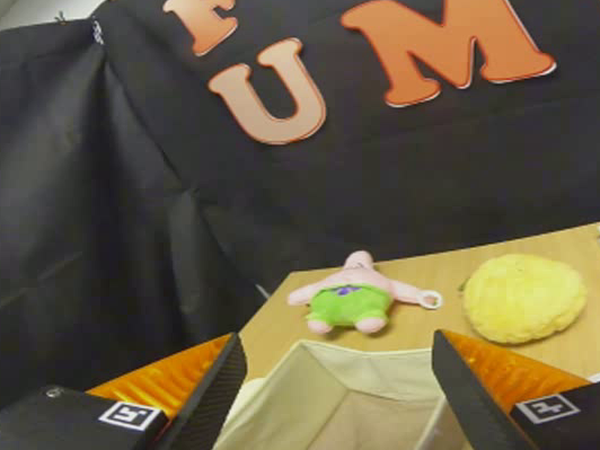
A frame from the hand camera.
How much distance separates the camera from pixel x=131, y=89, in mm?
Maybe 971 mm.

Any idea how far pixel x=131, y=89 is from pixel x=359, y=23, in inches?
My estimate is 28.3 in.

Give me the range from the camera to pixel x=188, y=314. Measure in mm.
It's about 1085 mm away.

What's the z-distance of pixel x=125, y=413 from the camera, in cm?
I'd estimate 7.6 cm.

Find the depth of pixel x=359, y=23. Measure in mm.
Estimated at 631 mm.

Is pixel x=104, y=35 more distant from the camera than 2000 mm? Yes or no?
no

